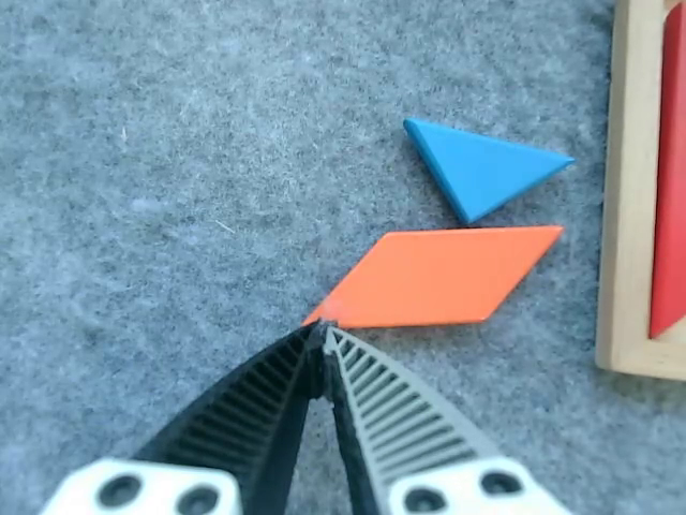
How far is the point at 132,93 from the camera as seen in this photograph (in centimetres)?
14.1

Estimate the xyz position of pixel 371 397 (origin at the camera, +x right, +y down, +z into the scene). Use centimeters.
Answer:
(0.6, 2.8, 9.6)

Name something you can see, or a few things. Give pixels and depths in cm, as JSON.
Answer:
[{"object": "blue triangle", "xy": [482, 167], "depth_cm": 13.0}, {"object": "orange parallelogram", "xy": [438, 277], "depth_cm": 12.7}, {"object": "tray", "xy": [627, 161], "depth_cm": 13.1}]

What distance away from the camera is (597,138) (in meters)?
0.140

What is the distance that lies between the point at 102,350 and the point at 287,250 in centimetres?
5.8

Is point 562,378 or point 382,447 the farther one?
point 562,378

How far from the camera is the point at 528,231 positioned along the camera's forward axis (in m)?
0.128

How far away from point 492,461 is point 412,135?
0.087 metres

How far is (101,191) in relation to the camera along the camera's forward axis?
139 millimetres

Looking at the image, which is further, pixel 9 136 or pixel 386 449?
pixel 9 136

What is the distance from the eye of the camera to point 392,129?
14.1cm

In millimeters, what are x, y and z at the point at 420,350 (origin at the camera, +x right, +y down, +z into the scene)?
(22, 26, 134)

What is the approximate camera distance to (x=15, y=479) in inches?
5.13

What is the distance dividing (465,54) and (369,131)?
37 millimetres

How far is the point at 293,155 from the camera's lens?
0.140 m

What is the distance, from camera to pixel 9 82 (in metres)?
0.142

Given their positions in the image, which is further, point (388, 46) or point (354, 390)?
point (388, 46)

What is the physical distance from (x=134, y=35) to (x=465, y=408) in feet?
0.470
